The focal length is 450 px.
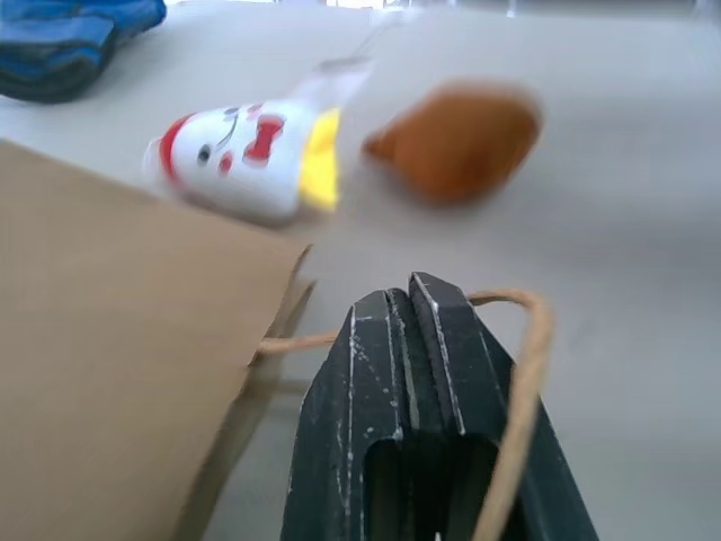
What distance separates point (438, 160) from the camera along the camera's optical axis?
0.781ft

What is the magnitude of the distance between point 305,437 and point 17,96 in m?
0.518

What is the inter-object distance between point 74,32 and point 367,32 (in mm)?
305

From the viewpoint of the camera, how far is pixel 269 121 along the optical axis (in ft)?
0.792

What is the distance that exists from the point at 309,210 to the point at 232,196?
43 mm

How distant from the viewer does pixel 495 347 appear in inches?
2.57

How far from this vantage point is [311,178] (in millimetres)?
233

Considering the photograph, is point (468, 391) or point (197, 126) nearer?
point (468, 391)

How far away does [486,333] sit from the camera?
6.8 cm

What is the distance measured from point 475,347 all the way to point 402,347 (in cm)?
1.1

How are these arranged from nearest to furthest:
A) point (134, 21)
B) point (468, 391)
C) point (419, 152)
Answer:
point (468, 391) → point (419, 152) → point (134, 21)

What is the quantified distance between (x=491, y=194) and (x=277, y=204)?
119 millimetres

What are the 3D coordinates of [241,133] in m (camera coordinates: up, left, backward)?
(0.074, 0.064, -0.245)

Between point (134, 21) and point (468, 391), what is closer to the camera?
point (468, 391)

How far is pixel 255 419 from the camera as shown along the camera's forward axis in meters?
0.149

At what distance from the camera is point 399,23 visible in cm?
54.5

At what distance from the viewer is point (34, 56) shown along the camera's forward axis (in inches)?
16.42

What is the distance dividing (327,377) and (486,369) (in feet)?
0.075

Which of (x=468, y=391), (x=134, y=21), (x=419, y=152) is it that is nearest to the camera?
(x=468, y=391)

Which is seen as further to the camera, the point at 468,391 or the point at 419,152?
the point at 419,152

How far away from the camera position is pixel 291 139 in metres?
0.235

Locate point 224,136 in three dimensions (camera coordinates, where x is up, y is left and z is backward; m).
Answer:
(0.073, 0.074, -0.247)

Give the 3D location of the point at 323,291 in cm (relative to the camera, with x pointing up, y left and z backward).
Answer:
(-1.0, 1.6, -20.4)
